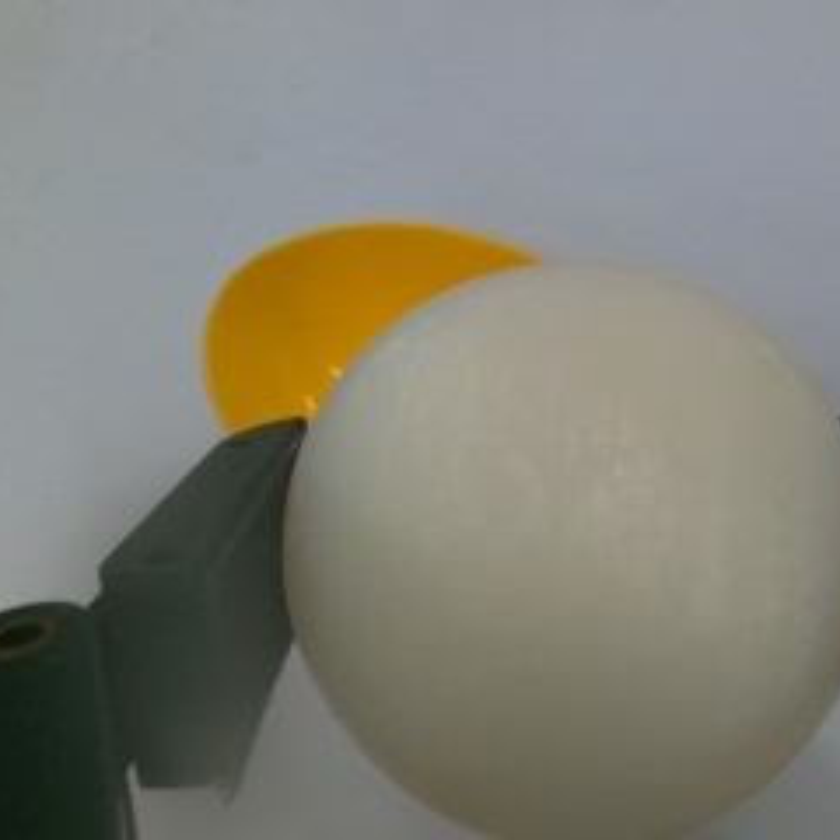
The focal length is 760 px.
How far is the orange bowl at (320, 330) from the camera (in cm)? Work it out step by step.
Actual size ≈ 6.4 cm
Opposite edges: (207, 386), (442, 227)
Size in pixels = sqrt((442 - 207)^2 + (386 - 227)^2) = 284 px
Distance = focal length * actual size / size in pixels = 760 * 6.4 / 284 = 17.1 cm
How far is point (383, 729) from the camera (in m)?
0.074
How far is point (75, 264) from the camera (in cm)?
26.9
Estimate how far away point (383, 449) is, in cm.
7.6
